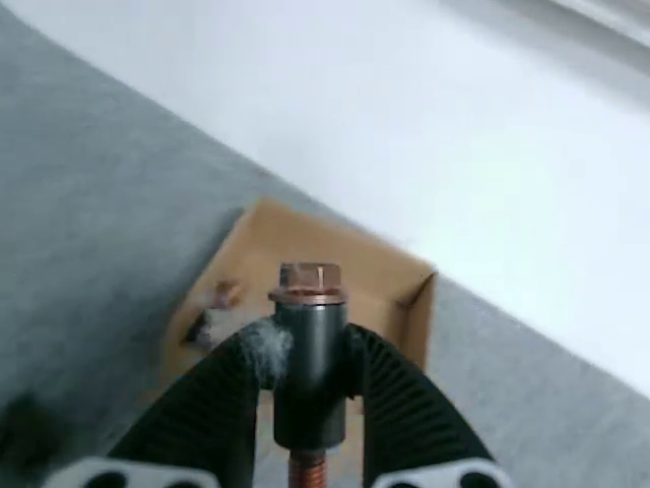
> How far does the camera sit from the point at [464, 456]?
8.3 centimeters
> How far does the camera sit from the black sleeve @ [310, 365]?
11.4 centimeters
> Give the 3D distance separating the black sleeve @ [310, 365] and the point at [255, 272].
26.6 centimeters
> Camera-to-point at [366, 111] range?
40.0 centimeters
> How far is the point at [243, 140] from where the picture was taken?
47.3 centimeters
> Compute the depth of the point at [69, 357] in camera coordinates.
27.7 centimeters
